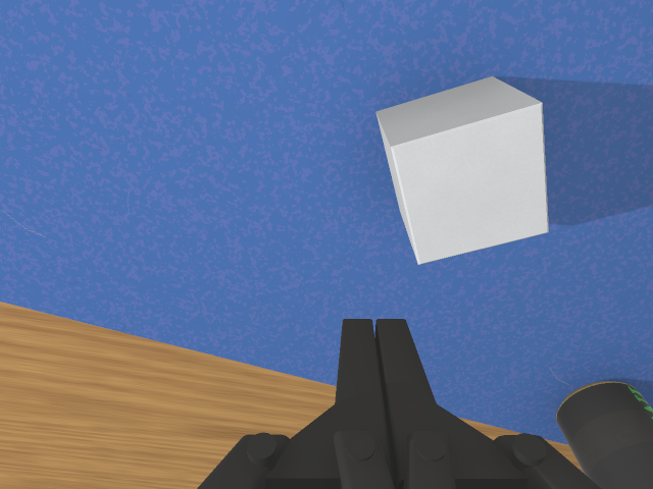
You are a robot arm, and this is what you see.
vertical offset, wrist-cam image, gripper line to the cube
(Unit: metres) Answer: up: 0.021
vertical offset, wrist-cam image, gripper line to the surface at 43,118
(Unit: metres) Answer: up: 0.026
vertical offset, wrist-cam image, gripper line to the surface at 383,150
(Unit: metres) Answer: up: 0.011
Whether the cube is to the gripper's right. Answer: Yes
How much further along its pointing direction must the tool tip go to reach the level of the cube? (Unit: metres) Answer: 0.067
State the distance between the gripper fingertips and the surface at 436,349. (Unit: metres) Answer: 0.172
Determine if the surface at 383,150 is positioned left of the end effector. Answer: No
